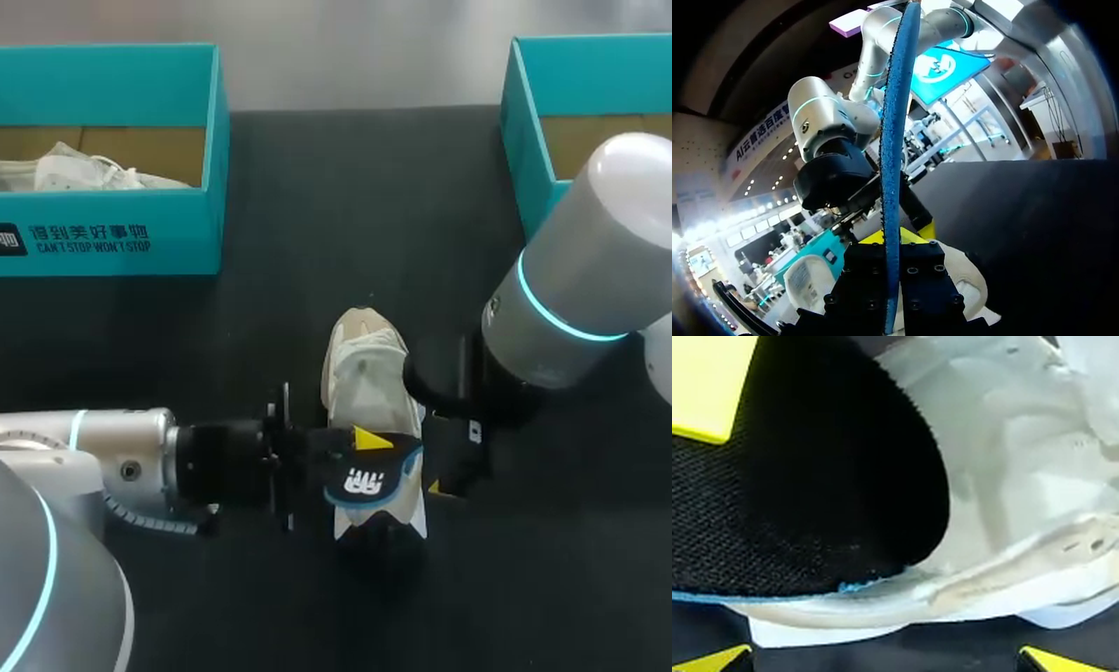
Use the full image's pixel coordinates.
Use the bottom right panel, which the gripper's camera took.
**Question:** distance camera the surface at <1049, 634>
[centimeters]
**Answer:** 17.7 centimeters

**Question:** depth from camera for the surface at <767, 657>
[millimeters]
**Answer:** 171 millimeters

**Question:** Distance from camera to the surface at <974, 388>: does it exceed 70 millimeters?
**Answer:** yes

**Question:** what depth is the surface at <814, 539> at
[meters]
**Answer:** 0.073 meters

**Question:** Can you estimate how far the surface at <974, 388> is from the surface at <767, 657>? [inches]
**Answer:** 6.4 inches

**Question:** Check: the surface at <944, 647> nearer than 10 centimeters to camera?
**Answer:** no

